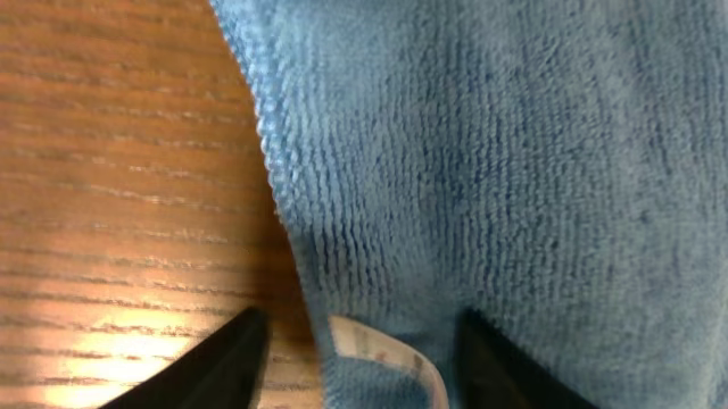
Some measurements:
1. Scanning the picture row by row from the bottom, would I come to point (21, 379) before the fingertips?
Yes.
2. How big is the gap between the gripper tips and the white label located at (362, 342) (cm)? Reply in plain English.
Measured at the fingertips, my distance to the white label located at (362, 342) is 0.2 cm.
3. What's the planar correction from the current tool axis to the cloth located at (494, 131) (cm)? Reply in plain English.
To center the cloth located at (494, 131) on the tool axis, the gripper moves 3.2 cm right and 5.0 cm up.
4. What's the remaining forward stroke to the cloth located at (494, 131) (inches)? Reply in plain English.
In the gripper's forward direction, the gap from the tips to the cloth located at (494, 131) measures 0.7 in.
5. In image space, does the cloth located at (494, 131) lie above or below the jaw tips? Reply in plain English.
In the frame, the cloth located at (494, 131) is above the jaw tips.
